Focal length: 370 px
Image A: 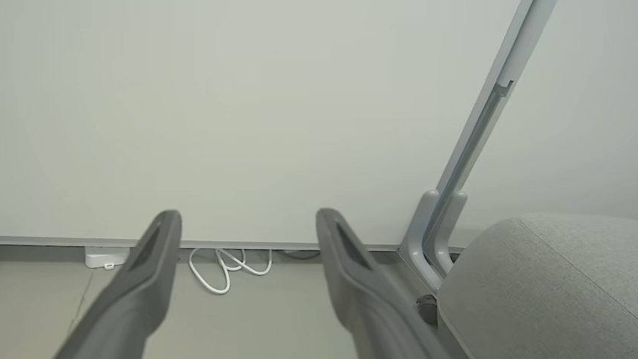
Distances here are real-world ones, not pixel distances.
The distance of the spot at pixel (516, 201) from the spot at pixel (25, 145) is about 42.7 inches.
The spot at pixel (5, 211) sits 23.1 inches from the camera.
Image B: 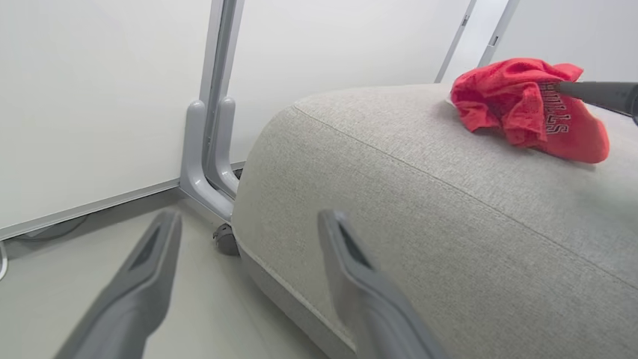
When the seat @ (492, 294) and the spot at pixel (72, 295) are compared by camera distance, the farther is the spot at pixel (72, 295).
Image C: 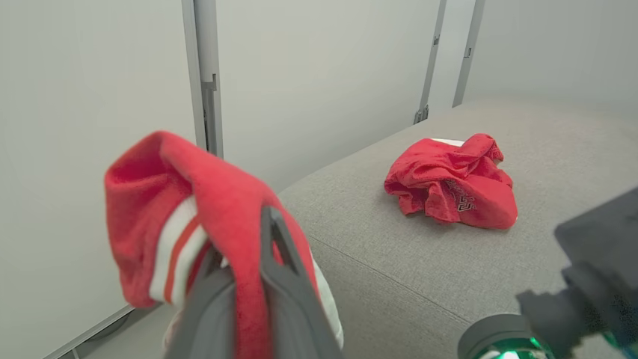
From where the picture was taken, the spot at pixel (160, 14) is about 23.2 inches away.
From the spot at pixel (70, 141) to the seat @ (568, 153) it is 34.7 inches.
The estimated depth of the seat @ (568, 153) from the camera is 29.6 inches.
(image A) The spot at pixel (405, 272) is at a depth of 38.4 inches.
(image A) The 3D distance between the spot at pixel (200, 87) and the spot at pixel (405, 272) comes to 27.1 inches.
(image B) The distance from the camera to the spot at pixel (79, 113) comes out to 18.9 inches.
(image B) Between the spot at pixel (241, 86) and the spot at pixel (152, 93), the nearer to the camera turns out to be the spot at pixel (152, 93).
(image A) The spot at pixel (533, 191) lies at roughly 38.5 inches from the camera.
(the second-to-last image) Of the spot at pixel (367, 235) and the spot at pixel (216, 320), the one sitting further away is the spot at pixel (216, 320).
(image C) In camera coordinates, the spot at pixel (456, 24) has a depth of 56.7 inches.
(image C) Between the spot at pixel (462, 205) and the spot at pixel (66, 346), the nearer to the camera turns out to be the spot at pixel (462, 205).
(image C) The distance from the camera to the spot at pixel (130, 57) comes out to 22.2 inches.
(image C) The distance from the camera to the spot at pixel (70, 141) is 20.3 inches.
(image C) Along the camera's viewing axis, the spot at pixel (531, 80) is 52.9 inches out.
